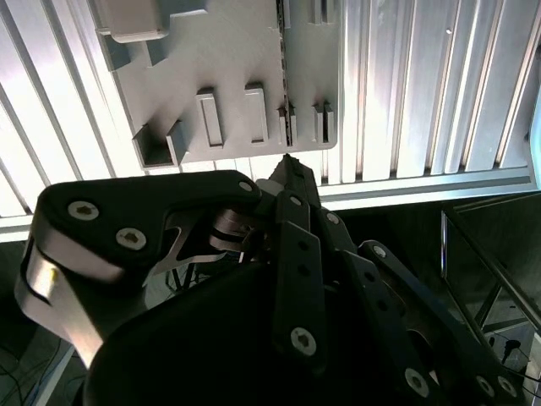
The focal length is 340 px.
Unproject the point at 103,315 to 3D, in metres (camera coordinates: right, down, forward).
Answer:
(-0.035, 0.024, 0.070)

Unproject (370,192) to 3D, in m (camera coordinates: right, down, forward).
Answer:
(0.121, -0.009, 0.401)

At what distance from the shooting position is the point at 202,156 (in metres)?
0.365

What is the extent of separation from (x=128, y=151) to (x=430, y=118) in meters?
0.328

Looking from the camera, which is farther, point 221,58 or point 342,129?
point 342,129

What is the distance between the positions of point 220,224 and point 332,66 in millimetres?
258

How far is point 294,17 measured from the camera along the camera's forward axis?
295mm

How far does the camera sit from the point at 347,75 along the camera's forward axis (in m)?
0.326

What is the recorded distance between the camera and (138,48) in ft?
1.000

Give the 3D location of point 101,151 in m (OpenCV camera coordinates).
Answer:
(-0.185, -0.053, 0.366)

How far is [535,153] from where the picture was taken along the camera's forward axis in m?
0.333

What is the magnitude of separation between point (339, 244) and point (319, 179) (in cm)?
27.9

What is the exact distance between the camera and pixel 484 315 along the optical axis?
131.8 cm

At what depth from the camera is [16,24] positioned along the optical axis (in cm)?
29.9

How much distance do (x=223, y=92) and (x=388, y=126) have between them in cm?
17.5

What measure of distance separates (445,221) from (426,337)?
1295 millimetres

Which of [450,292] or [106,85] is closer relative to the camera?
[106,85]

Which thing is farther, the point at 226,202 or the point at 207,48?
the point at 207,48

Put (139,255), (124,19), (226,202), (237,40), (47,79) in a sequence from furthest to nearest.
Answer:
1. (47,79)
2. (237,40)
3. (124,19)
4. (226,202)
5. (139,255)

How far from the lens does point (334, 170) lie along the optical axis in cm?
38.2

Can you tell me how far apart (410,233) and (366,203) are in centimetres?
105.2

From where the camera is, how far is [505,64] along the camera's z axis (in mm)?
322

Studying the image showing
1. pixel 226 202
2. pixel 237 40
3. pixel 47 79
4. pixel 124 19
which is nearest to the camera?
pixel 226 202
